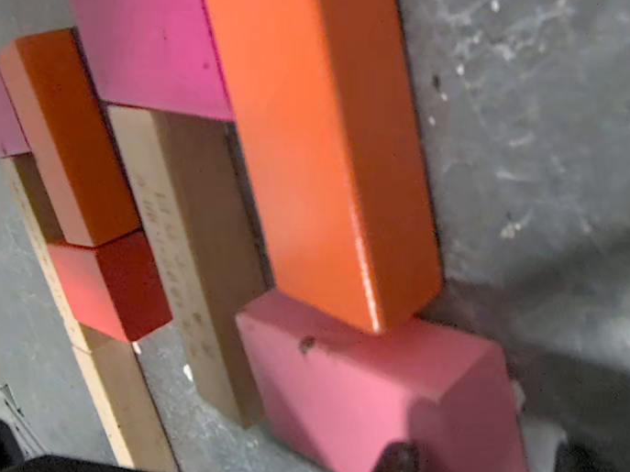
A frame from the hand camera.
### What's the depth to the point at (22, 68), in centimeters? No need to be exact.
20 cm

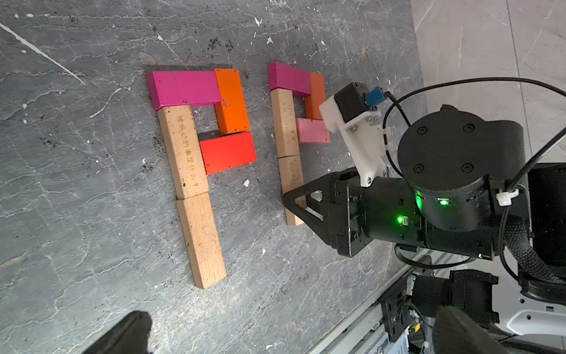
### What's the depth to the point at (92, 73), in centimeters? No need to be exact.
23 cm

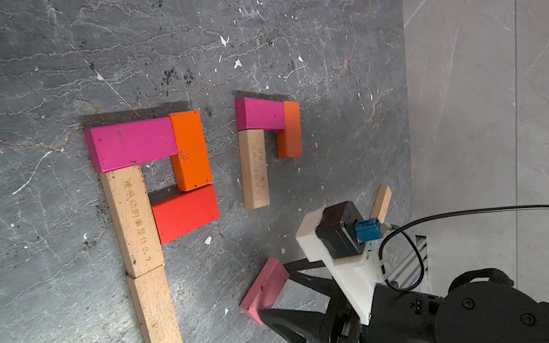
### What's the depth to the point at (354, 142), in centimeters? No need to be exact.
50 cm

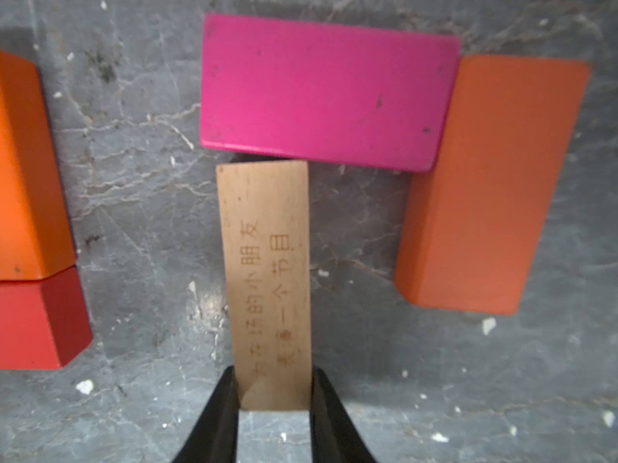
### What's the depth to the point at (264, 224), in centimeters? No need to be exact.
7 cm

